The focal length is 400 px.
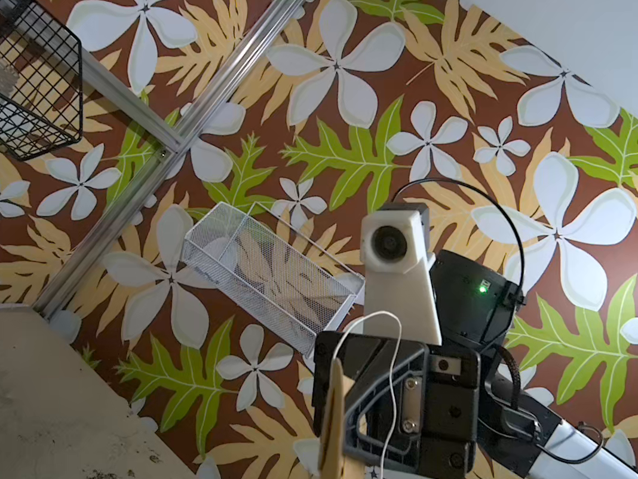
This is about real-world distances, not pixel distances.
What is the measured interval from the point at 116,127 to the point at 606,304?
852 millimetres

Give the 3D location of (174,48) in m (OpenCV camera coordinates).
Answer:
(-0.227, -0.281, 0.678)

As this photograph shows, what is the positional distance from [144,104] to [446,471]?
0.64 m

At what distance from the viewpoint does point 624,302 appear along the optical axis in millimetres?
634

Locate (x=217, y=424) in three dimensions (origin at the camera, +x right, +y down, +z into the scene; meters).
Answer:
(-0.181, 0.313, 0.714)

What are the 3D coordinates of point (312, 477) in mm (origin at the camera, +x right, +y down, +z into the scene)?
(-9, 388, 671)

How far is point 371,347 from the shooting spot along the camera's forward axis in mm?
232

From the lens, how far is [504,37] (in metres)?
0.74

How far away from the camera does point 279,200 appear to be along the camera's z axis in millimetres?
764

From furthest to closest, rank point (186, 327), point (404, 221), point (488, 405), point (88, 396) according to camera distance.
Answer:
point (186, 327) > point (88, 396) > point (488, 405) > point (404, 221)

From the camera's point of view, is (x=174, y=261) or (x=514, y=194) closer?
(x=514, y=194)

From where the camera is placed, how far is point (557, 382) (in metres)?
0.63

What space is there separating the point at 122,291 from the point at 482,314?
2.277 ft

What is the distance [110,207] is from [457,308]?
69.4 centimetres

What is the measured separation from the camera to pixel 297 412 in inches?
27.32

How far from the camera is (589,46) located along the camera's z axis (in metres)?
0.73

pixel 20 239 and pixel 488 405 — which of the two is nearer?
pixel 488 405

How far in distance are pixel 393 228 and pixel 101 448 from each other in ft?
1.77

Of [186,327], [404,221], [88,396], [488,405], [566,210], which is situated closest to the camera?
[404,221]

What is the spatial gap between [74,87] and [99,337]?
426mm

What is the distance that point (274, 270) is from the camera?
740 millimetres

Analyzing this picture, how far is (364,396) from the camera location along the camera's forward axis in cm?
17.8
